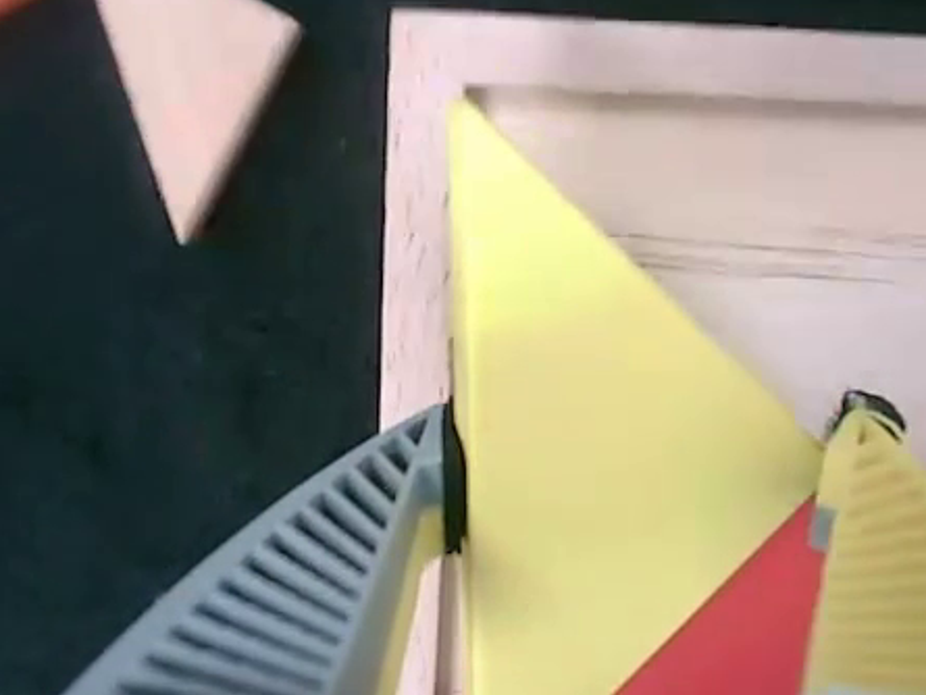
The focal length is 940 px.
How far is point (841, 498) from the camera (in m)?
0.109
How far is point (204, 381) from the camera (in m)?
0.136
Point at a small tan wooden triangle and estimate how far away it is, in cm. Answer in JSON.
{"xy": [202, 48], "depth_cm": 12.8}
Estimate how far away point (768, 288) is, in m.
0.135
